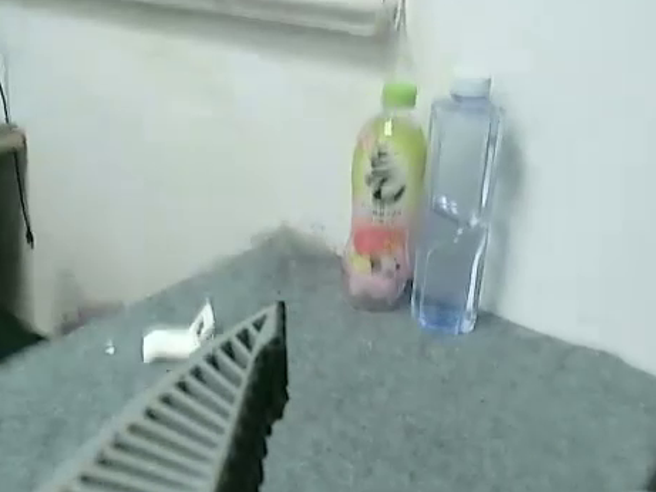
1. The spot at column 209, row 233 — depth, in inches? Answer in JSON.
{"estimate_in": 32.6}
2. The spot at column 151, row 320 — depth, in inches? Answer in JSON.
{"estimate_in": 22.7}
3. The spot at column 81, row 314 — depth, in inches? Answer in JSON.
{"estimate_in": 42.8}
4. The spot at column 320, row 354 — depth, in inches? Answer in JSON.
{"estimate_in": 21.4}
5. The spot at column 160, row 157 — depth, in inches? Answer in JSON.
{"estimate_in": 33.0}
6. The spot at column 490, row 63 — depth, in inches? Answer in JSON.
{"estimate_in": 21.4}
